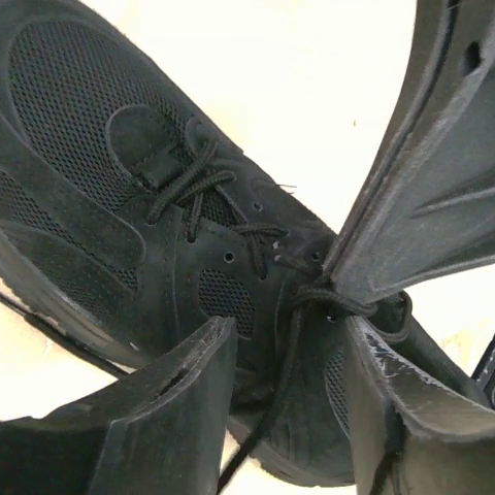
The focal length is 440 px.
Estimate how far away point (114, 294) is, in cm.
15.3
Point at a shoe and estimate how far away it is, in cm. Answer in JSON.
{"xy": [139, 232], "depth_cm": 15.4}
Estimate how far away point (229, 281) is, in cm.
16.1
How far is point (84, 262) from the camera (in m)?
0.150
